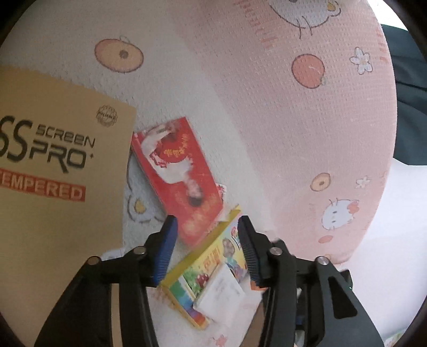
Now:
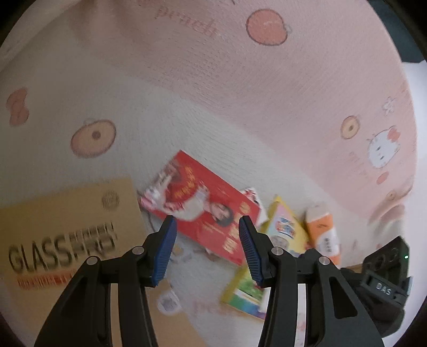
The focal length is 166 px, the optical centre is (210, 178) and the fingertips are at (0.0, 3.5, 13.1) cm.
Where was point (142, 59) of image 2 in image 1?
[195, 26]
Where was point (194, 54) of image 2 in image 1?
[240, 50]
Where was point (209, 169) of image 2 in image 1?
[200, 148]
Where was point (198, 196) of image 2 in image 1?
[183, 165]
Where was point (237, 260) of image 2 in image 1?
[190, 245]
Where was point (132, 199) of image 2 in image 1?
[129, 128]
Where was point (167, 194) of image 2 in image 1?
[158, 146]
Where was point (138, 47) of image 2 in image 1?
[201, 15]
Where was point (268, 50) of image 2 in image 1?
[297, 86]
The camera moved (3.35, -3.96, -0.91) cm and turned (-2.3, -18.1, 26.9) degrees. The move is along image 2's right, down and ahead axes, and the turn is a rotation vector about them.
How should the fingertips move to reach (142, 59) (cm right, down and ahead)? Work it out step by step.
Same point in image 1: (195, 26)
Lens distortion: too large to triangulate
Depth ~ 19.0 cm
Right of the camera ~ -10.5 cm
Down from the camera ~ -18.2 cm
From the fingertips = (right, down, depth) - fingertips = (-10.5, -18.2, 19.0) - (0.0, 3.5, 13.1) = (-10.5, -21.7, 5.9) cm
Would the fingertips close on that exact spot? no
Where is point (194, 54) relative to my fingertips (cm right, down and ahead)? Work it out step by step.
Same point in image 1: (240, 50)
Lens distortion: too large to triangulate
Depth ~ 19.0 cm
Right of the camera ~ -2.3 cm
Down from the camera ~ -18.0 cm
From the fingertips = (right, down, depth) - fingertips = (-2.3, -18.0, 19.0) - (0.0, 3.5, 13.1) = (-2.3, -21.5, 5.9) cm
Would the fingertips close on that exact spot? no
